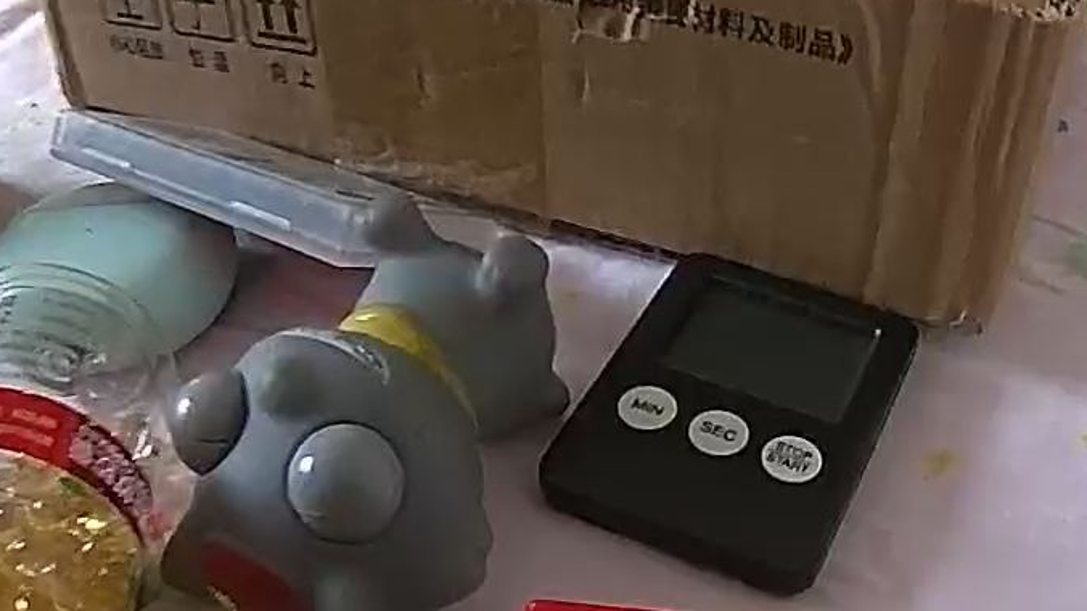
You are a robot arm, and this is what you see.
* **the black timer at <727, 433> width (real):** 52 millimetres
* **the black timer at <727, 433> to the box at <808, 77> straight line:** 67 millimetres
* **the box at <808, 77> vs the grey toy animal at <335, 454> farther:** the box
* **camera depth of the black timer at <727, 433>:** 216 millimetres
